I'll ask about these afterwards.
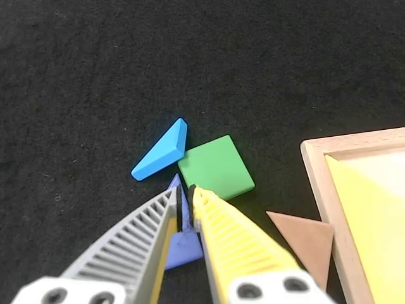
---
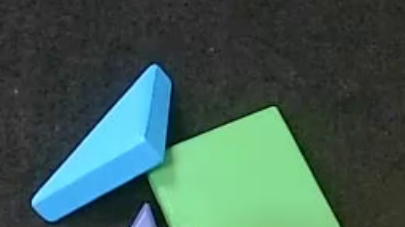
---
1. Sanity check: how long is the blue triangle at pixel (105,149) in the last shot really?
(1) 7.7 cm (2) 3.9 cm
2
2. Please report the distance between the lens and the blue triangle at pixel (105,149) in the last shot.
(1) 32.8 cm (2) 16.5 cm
2
